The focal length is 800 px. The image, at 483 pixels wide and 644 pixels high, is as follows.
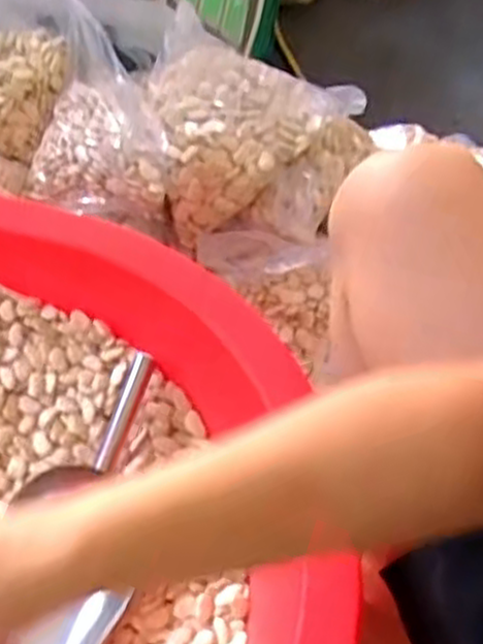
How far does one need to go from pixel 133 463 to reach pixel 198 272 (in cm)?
16.8

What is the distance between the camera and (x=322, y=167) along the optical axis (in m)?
0.782

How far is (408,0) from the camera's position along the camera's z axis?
121.6 centimetres

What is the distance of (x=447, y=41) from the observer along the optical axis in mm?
1201

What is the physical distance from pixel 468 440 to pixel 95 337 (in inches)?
16.31

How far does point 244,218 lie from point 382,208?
355mm

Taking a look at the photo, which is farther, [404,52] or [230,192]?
[404,52]

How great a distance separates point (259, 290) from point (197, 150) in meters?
0.145

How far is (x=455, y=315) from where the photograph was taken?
48.6 centimetres

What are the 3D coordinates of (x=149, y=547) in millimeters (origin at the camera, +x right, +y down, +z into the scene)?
(-32, 79, 274)

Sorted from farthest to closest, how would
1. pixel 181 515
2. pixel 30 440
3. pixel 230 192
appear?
1. pixel 230 192
2. pixel 30 440
3. pixel 181 515

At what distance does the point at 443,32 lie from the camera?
120.7 centimetres

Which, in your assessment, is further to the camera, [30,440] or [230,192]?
[230,192]

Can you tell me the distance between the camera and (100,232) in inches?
25.39

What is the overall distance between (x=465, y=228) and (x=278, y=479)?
23.1cm

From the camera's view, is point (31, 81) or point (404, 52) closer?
point (31, 81)

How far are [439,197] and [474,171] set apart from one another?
0.095 feet

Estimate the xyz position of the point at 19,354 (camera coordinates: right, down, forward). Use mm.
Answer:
(-191, 28, 673)

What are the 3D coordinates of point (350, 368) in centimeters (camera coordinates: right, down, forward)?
(6.8, 3.1, 51.6)

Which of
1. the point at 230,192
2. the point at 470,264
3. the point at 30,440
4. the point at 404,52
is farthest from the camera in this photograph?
the point at 404,52

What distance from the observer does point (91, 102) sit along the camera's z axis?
776 mm

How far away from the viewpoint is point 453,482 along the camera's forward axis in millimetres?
325

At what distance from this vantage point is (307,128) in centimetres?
76.8
